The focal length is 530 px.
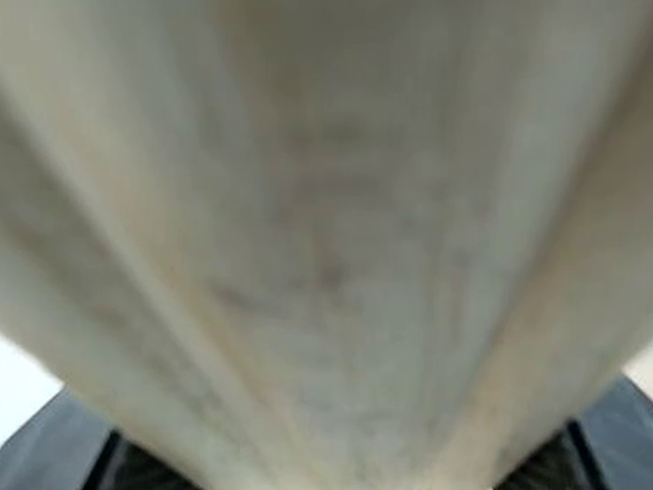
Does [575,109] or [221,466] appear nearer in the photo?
[575,109]

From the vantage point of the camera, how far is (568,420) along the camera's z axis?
62 millimetres

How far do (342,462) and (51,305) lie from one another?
0.039 m

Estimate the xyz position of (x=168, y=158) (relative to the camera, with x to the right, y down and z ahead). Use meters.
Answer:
(-0.012, -0.006, 0.040)

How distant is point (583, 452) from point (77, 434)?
2.29 inches

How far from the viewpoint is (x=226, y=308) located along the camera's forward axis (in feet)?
0.164

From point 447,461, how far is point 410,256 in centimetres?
3.6

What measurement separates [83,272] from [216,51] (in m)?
0.023

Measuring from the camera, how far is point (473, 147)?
38mm

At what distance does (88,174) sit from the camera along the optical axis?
0.135 feet

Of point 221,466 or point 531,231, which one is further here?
point 221,466

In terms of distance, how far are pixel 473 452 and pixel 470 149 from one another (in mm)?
44

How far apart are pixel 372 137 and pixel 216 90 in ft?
0.036

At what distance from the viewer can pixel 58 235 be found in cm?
4.4

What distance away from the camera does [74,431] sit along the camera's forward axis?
6.4 centimetres

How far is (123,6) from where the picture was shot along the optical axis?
0.034 meters

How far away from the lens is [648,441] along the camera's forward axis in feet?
0.189

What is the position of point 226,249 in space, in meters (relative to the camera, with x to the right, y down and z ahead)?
(-0.008, 0.000, 0.045)

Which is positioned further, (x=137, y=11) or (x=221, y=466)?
(x=221, y=466)

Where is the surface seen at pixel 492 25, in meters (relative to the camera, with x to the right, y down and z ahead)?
(0.010, -0.014, 0.033)

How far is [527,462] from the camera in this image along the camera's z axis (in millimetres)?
67
